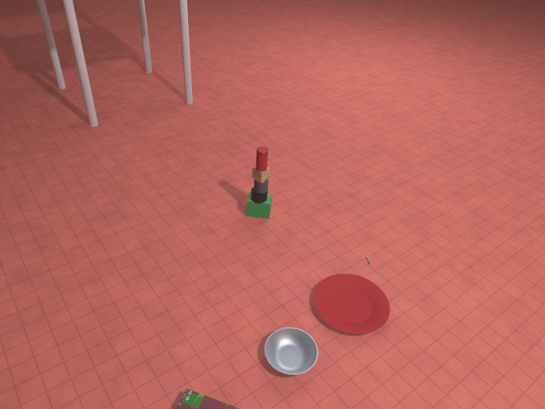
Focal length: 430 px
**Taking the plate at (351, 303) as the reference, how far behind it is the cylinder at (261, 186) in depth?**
168 mm

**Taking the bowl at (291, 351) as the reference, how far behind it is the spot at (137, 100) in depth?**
868 mm

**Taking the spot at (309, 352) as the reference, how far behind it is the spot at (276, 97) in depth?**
976 mm

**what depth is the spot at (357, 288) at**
985 mm

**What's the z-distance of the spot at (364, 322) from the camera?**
911 mm

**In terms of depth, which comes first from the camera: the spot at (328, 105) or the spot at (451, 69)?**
the spot at (328, 105)

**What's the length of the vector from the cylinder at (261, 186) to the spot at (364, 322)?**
429 mm

